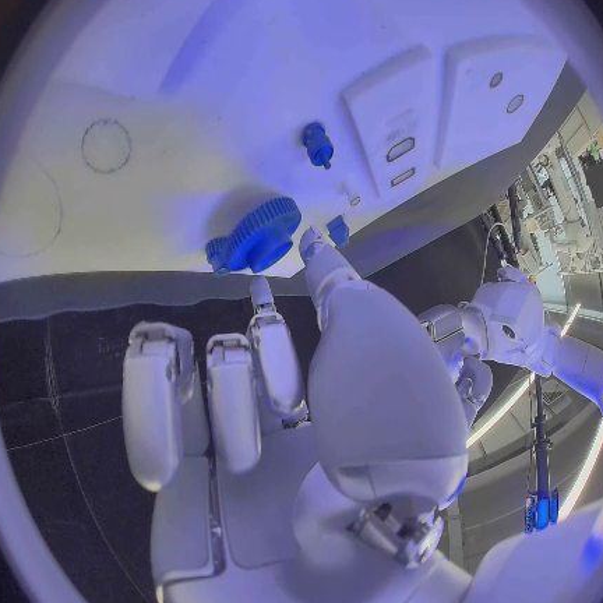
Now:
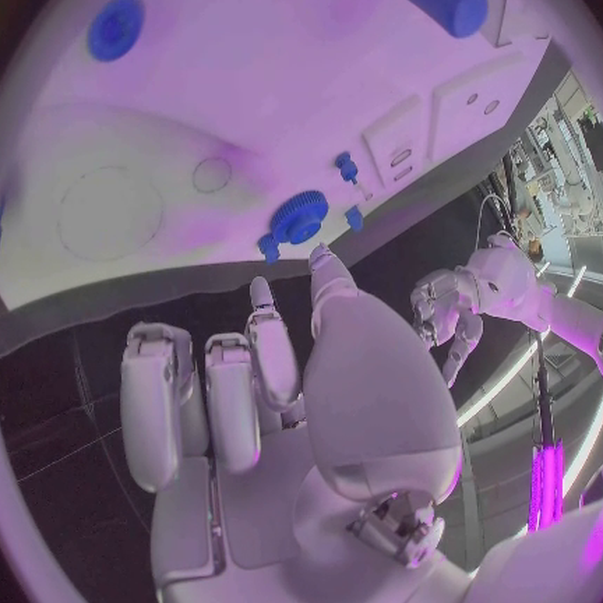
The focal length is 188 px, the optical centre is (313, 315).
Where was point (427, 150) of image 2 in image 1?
[435, 150]
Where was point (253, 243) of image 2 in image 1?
[200, 250]
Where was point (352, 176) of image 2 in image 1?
[324, 156]
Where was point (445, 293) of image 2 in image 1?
[448, 335]
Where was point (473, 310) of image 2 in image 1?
[480, 357]
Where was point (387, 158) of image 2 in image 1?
[380, 143]
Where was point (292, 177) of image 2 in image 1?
[234, 155]
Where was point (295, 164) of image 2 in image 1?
[233, 131]
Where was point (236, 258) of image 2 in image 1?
[182, 267]
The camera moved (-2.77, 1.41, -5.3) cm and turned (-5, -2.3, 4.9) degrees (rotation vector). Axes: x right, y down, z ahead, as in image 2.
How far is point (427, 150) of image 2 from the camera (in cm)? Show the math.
Match in image 1: (435, 150)
Lens distortion: too large to triangulate
Depth: about 15.8 cm
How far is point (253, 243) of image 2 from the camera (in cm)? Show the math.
Match in image 1: (200, 250)
Lens distortion: too large to triangulate
Depth: about 18.7 cm
